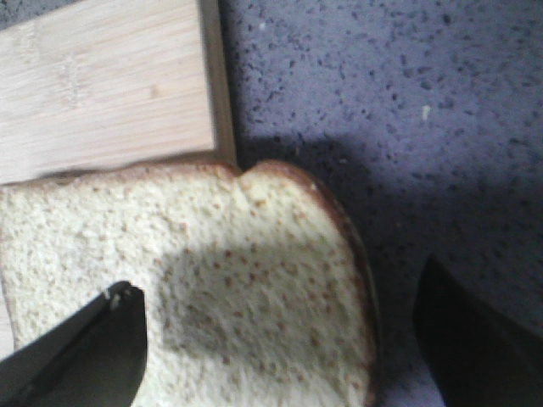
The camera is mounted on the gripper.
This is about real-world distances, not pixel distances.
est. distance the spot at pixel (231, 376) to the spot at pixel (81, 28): 5.7 inches
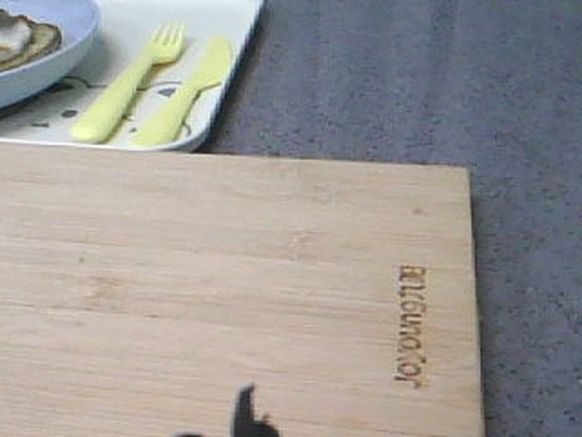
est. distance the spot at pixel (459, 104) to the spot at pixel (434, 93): 0.7 inches
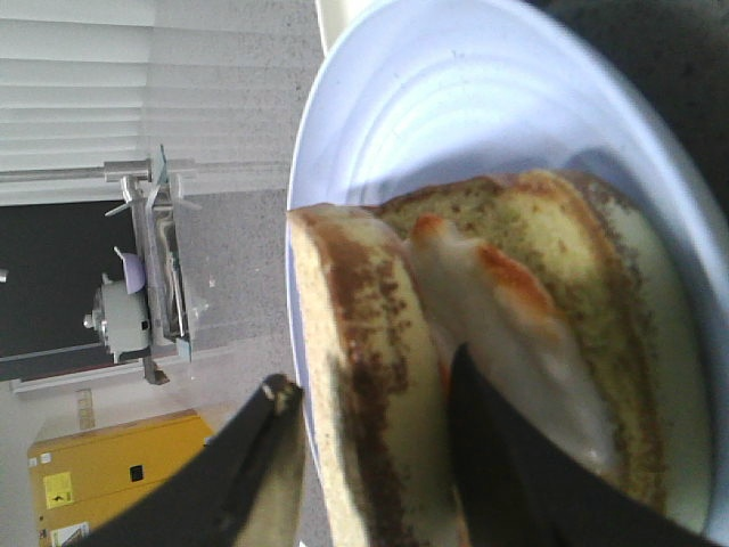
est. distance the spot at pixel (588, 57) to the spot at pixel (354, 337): 2.7 inches
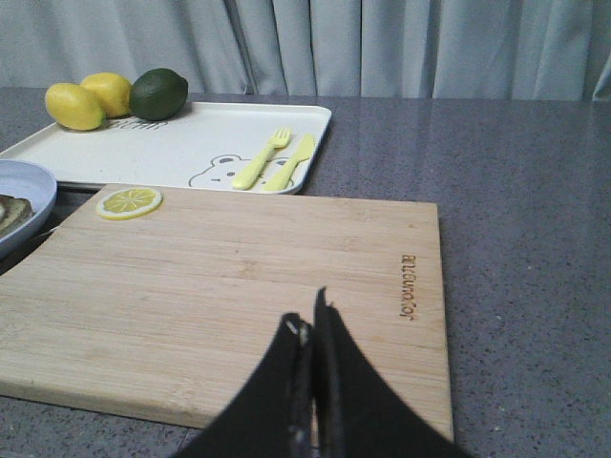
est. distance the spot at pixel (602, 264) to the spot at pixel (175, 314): 12.8 inches
